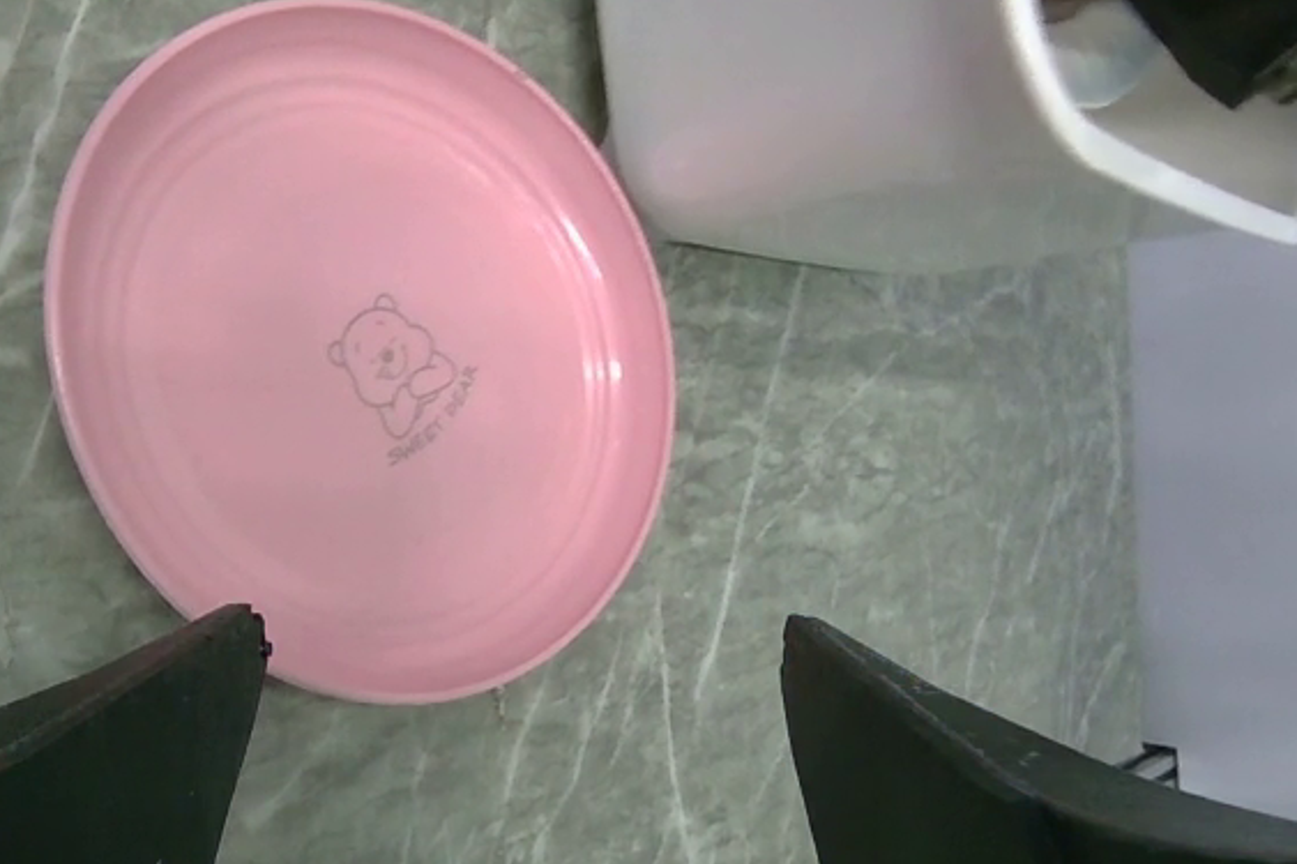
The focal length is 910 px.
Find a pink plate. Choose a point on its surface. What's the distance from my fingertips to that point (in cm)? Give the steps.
Where the fingertips would meet: pixel (520, 631), depth ~ 14.9 cm
Pink plate: pixel (362, 346), depth ~ 27.7 cm
Ahead = object depth - fingertip depth = 27.7 - 14.9 = 12.8 cm
Right of the fingertips ~ -5.4 cm
Down from the fingertips ~ -7.2 cm
Distance = sqrt(ahead**2 + right**2 + down**2) = sqrt(12.8**2 + (-5.4)**2 + (-7.2)**2) = 15.6 cm
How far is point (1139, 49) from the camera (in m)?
0.32
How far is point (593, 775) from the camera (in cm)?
33.2
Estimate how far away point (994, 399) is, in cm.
54.0
